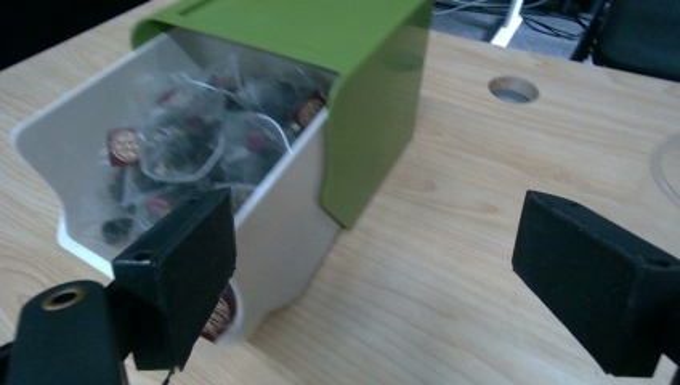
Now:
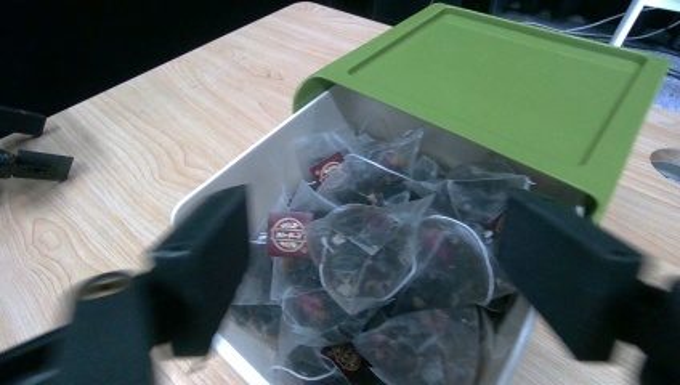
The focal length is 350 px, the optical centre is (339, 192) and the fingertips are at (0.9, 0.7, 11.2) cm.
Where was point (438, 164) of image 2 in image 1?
[254, 78]
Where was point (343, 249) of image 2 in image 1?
[162, 144]
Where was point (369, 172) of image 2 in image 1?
[199, 92]
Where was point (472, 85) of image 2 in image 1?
[283, 15]
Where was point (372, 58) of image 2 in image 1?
[205, 2]
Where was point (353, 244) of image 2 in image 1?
[171, 138]
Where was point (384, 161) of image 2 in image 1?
[209, 81]
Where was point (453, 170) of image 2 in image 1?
[264, 81]
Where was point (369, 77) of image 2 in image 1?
[198, 16]
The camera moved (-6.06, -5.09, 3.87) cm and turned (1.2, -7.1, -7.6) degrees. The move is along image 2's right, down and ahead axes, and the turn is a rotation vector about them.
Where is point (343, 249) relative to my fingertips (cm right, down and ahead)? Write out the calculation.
In image 1: (162, 144)
Lens distortion: small
Without the rotation = (162, 144) rotated by (-1.2, 7.1, 7.6) degrees = (221, 135)
Parallax in x = 221 - 343 = -122 px
Pixels from centre = 221 - 339 = -118 px
Depth = (focal length × move right - pixels from centre × move ahead) / parallax = (350 × (-6.06) - (-118) × 3.87) / (-122) = (-2121 - (-456.66)) / (-122) = -1664.34 / (-122) = 13.6 cm
Right of the camera = (x - centre x) × depth / focal length = (343 - 339) × 13.6 / 350 = 0.2 cm
Down from the camera = (y - centre y) × depth / focal length = (249 - 192) × 13.6 / 350 = 2.2 cm
Offset = (right, down, depth) - fingertips = (0.2, 2.2, 13.6) - (0.9, 0.7, 11.2) = (-0.7, 1.5, 2.4) cm
Between the fingers? no
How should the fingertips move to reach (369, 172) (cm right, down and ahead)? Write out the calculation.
In image 1: (199, 92)
Lens distortion: small
Without the rotation = (199, 92) rotated by (-1.2, 7.1, 7.6) degrees = (261, 89)
Parallax in x = 261 - 369 = -108 px
Pixels from centre = 261 - 339 = -78 px
Depth = (focal length × move right - pixels from centre × move ahead) / parallax = (350 × (-6.06) - (-78) × 3.87) / (-108) = (-2121 - (-301.86)) / (-108) = -1819.14 / (-108) = 16.8 cm
Right of the camera = (x - centre x) × depth / focal length = (369 - 339) × 16.8 / 350 = 1.4 cm
Down from the camera = (y - centre y) × depth / focal length = (172 - 192) × 16.8 / 350 = -1.0 cm
Offset = (right, down, depth) - fingertips = (1.4, -1.0, 16.8) - (0.9, 0.7, 11.2) = (0.5, -1.7, 5.6) cm
Between the fingers? no
